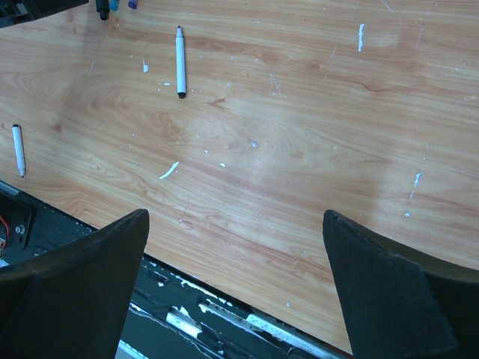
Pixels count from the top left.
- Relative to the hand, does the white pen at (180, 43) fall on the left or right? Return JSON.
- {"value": "left"}
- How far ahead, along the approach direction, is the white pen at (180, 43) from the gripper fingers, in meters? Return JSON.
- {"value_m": 0.26}
